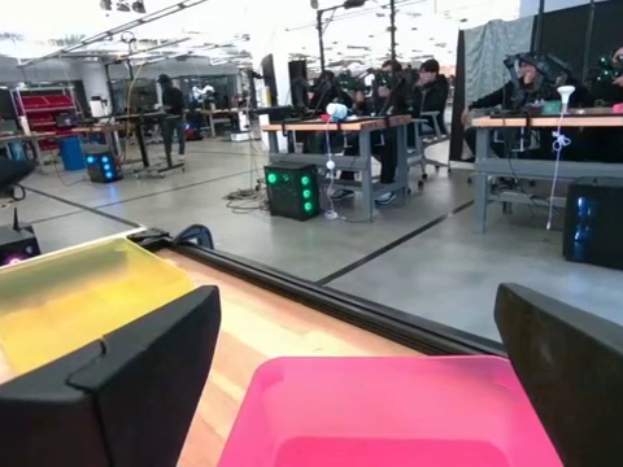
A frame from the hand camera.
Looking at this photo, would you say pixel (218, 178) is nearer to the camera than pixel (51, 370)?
No
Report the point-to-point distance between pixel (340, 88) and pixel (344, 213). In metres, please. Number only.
1.07
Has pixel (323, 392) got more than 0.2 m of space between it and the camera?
Yes
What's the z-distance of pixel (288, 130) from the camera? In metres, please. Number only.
3.56
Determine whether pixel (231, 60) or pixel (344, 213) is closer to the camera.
pixel (344, 213)
